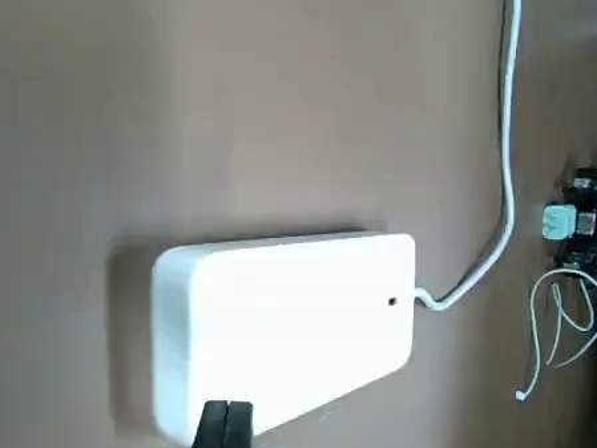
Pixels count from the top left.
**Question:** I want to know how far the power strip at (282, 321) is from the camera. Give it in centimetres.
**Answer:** about 24.1 centimetres

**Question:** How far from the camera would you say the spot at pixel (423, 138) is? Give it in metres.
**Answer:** about 0.405 metres

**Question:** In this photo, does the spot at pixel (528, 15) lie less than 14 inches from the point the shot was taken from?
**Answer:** no

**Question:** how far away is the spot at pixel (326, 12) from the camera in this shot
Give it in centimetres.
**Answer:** about 30.2 centimetres

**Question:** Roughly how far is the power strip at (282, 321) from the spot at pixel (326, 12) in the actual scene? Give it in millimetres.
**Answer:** about 177 millimetres

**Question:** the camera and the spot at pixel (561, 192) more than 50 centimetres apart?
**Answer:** yes

